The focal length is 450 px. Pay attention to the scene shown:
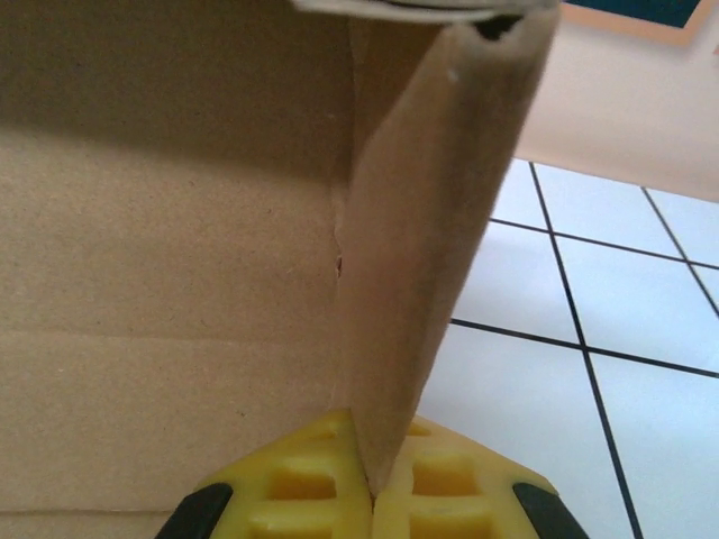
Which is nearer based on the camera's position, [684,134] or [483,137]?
[483,137]

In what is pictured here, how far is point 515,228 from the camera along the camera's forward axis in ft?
1.004

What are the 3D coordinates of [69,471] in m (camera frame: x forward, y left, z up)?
(0.146, 0.096, -0.065)

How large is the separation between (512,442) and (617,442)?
51mm

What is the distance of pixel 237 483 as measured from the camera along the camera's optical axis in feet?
0.210

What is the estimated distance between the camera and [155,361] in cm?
14.5

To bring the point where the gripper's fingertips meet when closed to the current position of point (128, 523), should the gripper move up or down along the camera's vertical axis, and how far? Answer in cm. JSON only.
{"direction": "down", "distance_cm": 4.8}

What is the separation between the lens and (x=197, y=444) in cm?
14.8

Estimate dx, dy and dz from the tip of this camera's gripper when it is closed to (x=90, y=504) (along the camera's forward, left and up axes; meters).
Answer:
(0.053, 0.092, -0.042)

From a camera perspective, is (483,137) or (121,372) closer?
(483,137)

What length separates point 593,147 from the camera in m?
0.392

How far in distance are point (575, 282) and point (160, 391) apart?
9.50 inches

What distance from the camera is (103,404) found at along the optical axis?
14.5 cm

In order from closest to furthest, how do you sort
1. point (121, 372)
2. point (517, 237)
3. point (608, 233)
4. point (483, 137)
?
1. point (483, 137)
2. point (121, 372)
3. point (517, 237)
4. point (608, 233)

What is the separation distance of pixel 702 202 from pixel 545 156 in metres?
0.136

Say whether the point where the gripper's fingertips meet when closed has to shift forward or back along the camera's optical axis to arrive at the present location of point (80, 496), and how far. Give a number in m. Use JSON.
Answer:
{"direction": "forward", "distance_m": 0.053}

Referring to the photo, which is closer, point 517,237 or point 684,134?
point 517,237

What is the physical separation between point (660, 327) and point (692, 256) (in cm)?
9.6

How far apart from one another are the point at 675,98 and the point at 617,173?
0.071 m

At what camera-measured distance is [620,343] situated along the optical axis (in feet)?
0.802

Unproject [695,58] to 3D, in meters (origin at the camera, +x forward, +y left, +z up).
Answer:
(0.339, -0.260, 0.166)

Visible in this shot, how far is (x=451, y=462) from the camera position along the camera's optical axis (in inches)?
2.76

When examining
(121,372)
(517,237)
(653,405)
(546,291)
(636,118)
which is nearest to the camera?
(121,372)

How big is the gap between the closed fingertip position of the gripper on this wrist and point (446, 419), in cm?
11.2

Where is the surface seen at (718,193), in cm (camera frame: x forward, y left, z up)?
(39.9, -32.6, 7.3)

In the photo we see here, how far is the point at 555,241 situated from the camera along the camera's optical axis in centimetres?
30.2

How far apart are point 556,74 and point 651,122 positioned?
95mm
